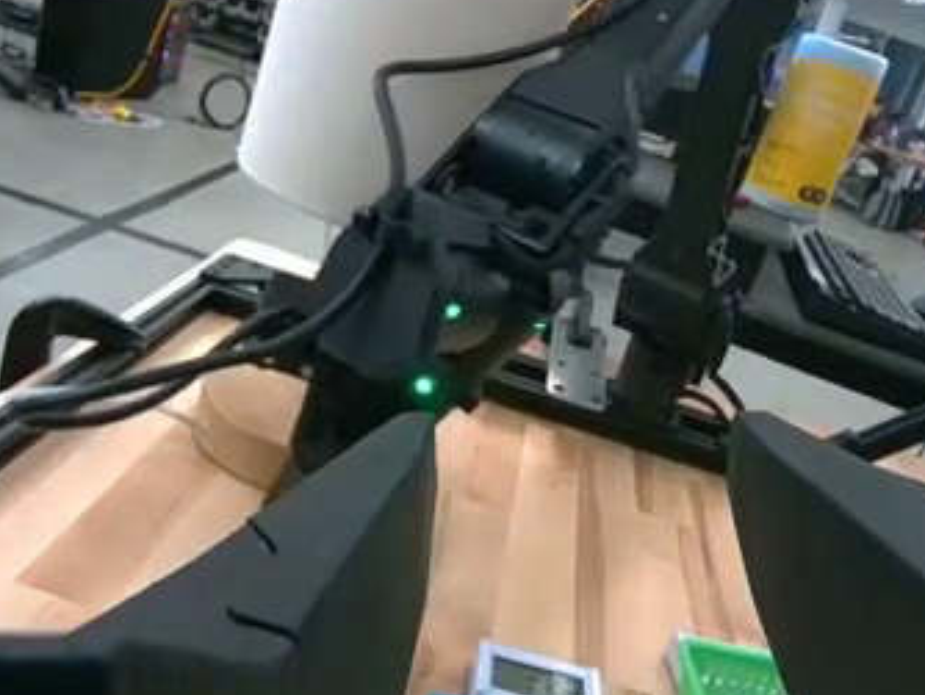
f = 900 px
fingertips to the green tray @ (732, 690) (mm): 364
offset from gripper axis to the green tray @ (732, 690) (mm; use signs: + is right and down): (94, 264)
